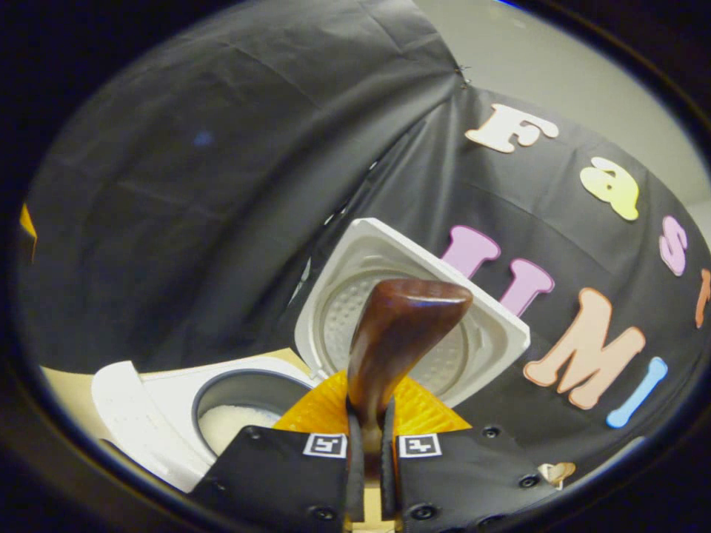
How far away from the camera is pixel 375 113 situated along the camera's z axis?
21.73 inches

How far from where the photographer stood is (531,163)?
20.04 inches

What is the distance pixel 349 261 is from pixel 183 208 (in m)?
0.48

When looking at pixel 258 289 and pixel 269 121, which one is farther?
pixel 258 289

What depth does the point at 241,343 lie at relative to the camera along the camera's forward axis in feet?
2.22

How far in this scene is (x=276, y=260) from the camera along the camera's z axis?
65.4 cm

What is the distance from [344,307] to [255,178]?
0.47m

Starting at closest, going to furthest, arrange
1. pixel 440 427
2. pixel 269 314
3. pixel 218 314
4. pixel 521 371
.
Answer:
pixel 440 427 → pixel 521 371 → pixel 218 314 → pixel 269 314

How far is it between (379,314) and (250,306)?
0.68 m

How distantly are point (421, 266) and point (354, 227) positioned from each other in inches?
3.02

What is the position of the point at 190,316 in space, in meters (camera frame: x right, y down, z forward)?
(-0.483, 0.159, 0.548)

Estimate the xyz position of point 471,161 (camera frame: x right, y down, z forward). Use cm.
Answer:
(34.8, -37.2, 59.1)

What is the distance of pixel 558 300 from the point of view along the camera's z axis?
0.41m

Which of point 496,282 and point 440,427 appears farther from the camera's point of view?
point 496,282

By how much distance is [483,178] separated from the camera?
569 millimetres

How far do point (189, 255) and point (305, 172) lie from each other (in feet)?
1.29

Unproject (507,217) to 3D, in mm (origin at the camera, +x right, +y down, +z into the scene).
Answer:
(405, -155, 524)

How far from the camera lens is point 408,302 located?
6.5 centimetres

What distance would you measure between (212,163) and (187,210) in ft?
0.45

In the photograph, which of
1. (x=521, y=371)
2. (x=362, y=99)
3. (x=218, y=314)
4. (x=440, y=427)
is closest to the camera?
(x=440, y=427)

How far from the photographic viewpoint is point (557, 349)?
15.02 inches

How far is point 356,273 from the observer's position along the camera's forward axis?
0.24 metres

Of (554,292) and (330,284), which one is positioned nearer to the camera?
(330,284)
